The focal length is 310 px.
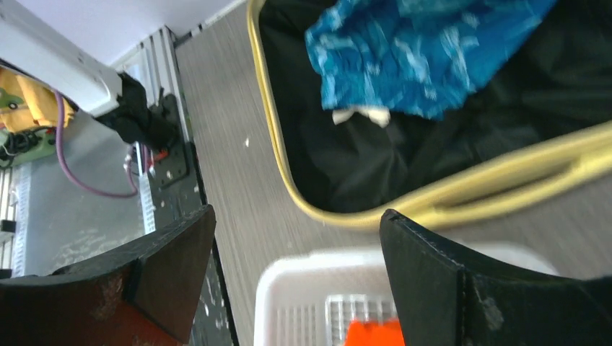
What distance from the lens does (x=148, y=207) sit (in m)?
0.568

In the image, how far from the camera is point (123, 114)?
483 mm

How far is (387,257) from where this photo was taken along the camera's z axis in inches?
5.38

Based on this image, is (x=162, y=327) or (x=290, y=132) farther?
(x=290, y=132)

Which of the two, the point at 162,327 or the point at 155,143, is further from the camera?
the point at 155,143

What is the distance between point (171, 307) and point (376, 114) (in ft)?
1.112

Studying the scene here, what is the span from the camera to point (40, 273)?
0.633 meters

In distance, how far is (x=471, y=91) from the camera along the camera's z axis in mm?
368

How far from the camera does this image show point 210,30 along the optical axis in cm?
66.1

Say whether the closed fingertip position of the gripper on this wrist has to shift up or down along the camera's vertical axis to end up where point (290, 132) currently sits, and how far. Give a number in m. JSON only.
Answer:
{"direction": "up", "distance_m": 0.075}

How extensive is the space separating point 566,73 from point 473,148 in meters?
0.133

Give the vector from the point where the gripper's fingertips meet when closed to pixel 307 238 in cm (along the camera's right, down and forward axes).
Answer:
(1.1, 6.8, 28.4)

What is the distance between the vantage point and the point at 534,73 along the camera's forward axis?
1.163ft

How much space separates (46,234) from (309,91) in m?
0.648

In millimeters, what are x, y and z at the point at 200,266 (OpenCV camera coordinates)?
(-42, 37, 129)

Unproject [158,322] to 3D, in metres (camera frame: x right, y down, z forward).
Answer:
(-0.043, 0.043, 0.091)

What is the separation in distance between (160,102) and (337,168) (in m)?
0.425

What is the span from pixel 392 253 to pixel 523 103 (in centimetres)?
31.8

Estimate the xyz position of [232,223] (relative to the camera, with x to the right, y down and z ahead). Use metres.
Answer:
(-0.109, 0.074, 0.490)

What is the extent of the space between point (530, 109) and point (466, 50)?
95 mm

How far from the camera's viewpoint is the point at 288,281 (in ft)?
1.053

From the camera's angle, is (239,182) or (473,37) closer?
(473,37)

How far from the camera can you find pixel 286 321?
33.6 centimetres

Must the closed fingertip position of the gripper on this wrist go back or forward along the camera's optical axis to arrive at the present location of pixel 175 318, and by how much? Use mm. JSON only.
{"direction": "back", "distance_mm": 45}

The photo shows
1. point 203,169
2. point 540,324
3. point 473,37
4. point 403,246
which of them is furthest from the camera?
point 203,169

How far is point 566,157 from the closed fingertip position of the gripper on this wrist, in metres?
0.243

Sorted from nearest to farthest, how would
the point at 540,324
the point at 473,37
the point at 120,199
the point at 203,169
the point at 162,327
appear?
the point at 540,324 → the point at 162,327 → the point at 473,37 → the point at 203,169 → the point at 120,199
